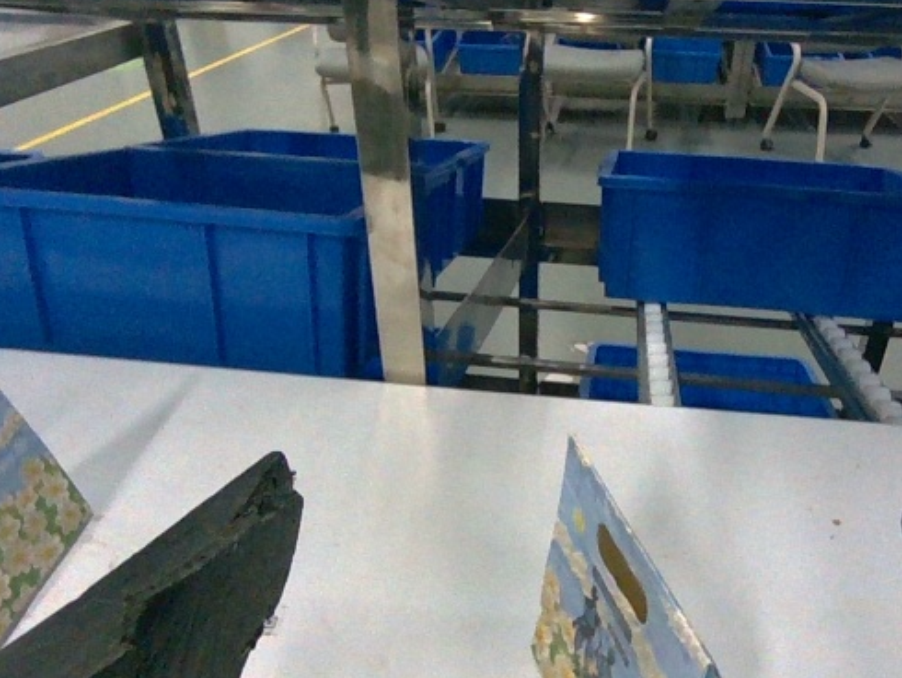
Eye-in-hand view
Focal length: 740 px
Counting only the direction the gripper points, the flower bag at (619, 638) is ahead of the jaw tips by 12.5 centimeters.
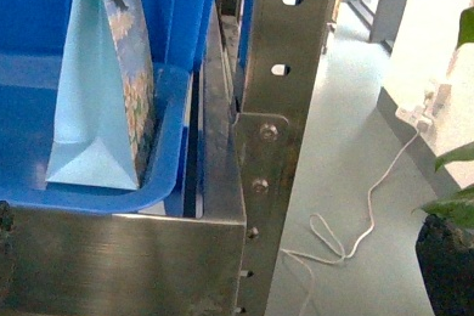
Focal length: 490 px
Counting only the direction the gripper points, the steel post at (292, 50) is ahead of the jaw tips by 22.1 centimeters.
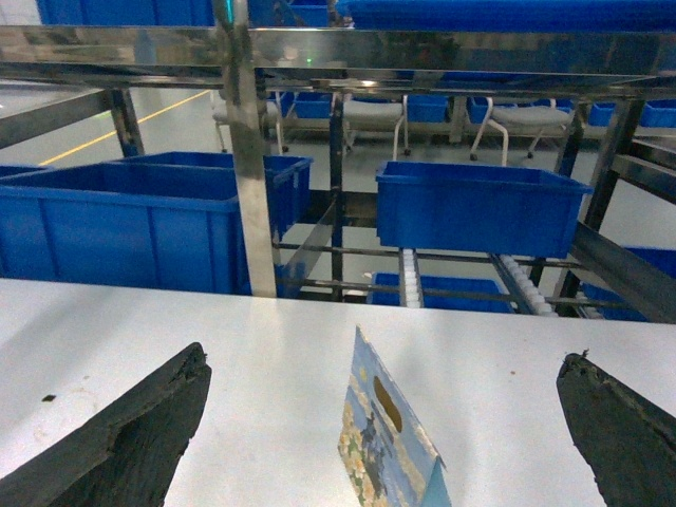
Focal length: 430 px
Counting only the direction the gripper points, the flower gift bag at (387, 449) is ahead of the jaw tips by 12.4 centimeters.
